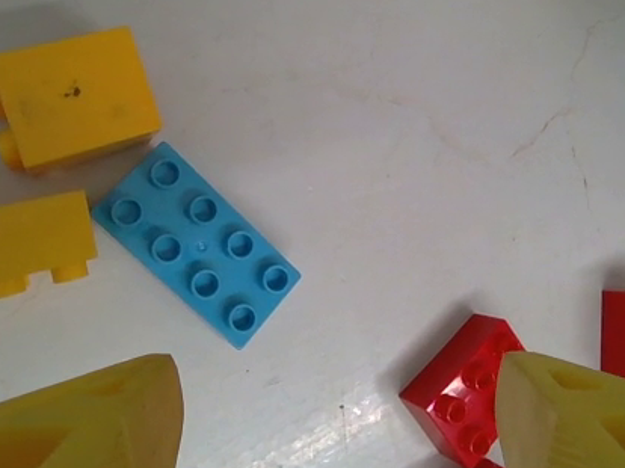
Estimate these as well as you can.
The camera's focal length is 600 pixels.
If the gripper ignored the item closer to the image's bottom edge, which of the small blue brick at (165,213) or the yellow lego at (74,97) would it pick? The yellow lego
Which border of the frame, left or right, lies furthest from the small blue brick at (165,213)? Right
